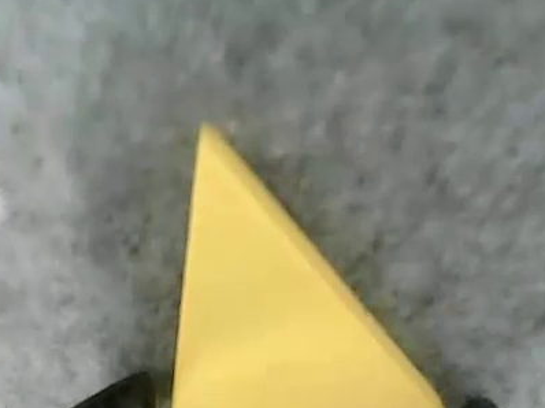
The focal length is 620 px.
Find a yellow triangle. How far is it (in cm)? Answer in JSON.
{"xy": [295, 396], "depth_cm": 11.1}
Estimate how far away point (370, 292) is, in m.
0.105
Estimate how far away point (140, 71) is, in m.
0.085
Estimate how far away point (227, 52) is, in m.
0.083
